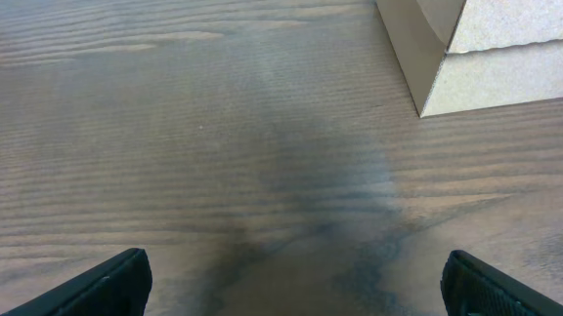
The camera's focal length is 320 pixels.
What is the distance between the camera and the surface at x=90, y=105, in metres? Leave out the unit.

0.257

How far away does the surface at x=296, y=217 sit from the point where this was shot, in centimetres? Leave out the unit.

19.0

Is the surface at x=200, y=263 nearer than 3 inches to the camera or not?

no

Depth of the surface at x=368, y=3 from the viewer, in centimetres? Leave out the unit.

27.7

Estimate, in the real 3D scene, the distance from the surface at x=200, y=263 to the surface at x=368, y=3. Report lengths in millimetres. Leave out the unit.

252

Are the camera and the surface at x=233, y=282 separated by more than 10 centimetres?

yes

